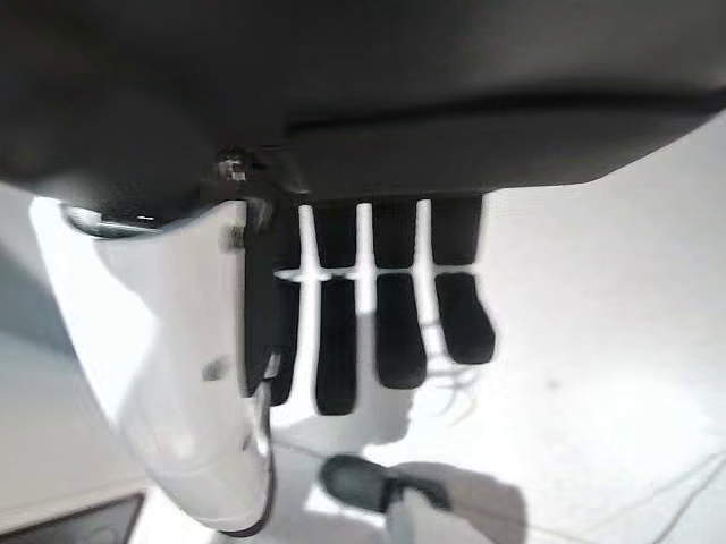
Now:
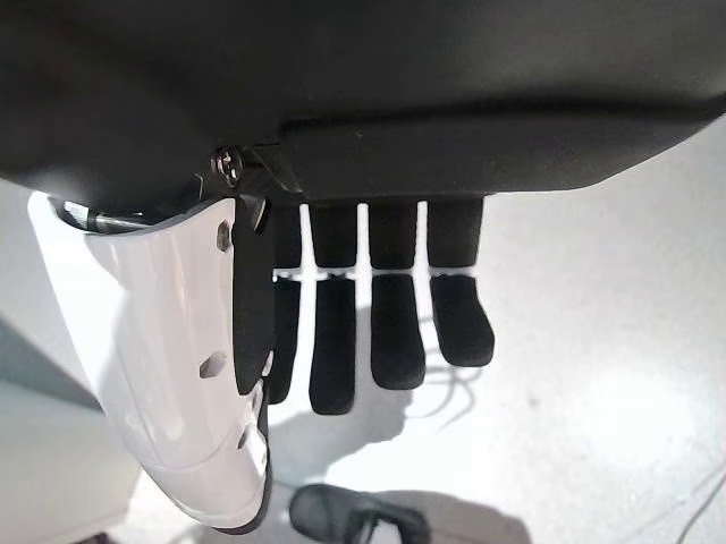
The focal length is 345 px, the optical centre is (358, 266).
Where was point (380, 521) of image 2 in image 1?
[405, 489]
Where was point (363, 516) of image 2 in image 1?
[389, 484]
